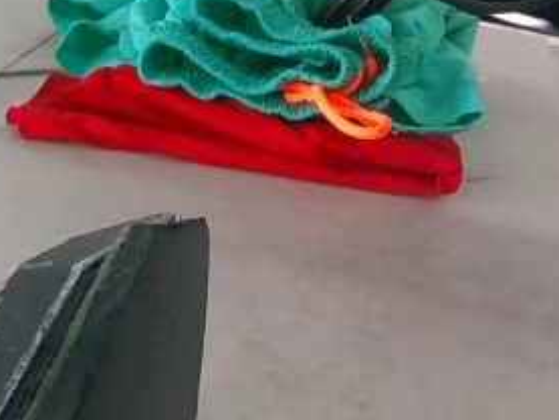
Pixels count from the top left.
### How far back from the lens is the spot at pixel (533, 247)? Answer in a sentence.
Relative to the camera, the spot at pixel (533, 247) sits at a depth of 36 centimeters.

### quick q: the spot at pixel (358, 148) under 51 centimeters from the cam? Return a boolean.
true

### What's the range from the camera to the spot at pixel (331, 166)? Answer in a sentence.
The z-distance from the camera to the spot at pixel (331, 166) is 39 centimeters.

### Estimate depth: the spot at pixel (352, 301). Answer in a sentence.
The spot at pixel (352, 301) sits 31 centimeters from the camera.

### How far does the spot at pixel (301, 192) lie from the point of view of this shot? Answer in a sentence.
From where the picture was taken, the spot at pixel (301, 192) is about 38 centimeters away.

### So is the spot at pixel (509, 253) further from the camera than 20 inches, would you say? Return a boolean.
false

